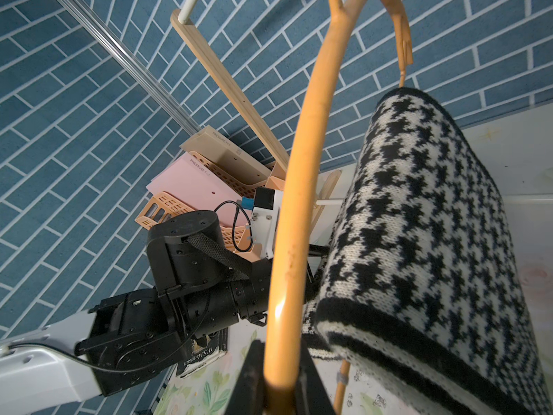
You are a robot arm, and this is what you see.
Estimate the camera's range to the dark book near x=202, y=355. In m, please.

0.528 m

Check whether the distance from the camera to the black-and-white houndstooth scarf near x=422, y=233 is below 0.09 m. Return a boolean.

false

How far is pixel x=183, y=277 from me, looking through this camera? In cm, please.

20.6 cm

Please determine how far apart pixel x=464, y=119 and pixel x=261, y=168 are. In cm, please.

48.9 cm

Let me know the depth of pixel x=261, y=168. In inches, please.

27.8 in

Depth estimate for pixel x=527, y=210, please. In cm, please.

33.7 cm

